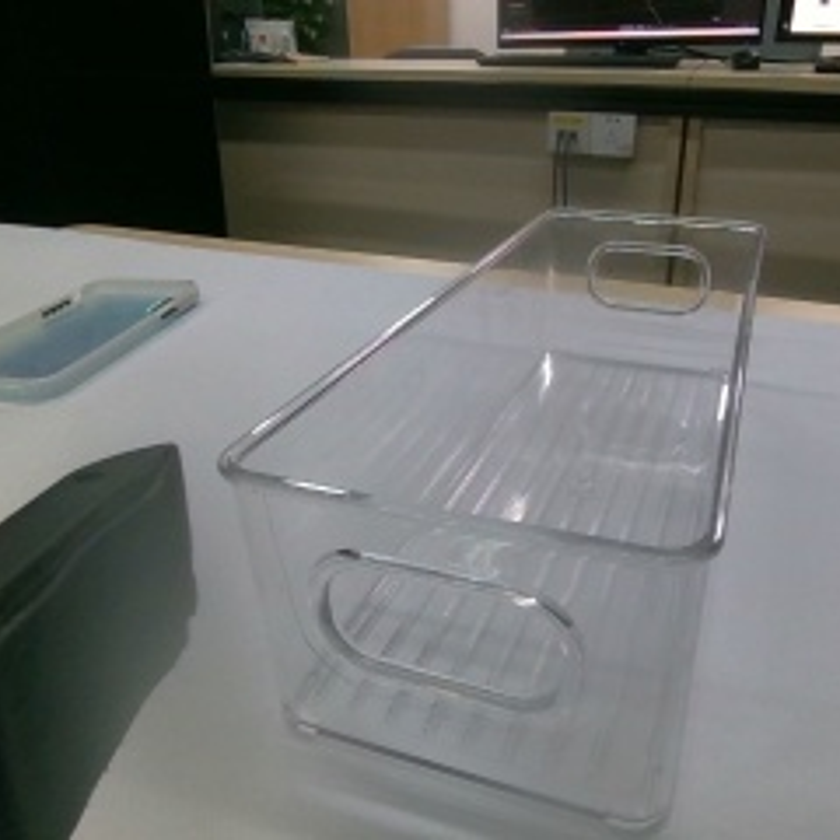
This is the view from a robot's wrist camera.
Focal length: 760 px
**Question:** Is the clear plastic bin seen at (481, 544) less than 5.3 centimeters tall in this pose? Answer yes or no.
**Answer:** no

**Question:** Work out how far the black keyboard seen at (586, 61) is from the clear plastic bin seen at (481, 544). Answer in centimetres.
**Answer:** 163.5 centimeters

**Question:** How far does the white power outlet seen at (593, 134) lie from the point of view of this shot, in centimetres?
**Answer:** 146.9 centimeters

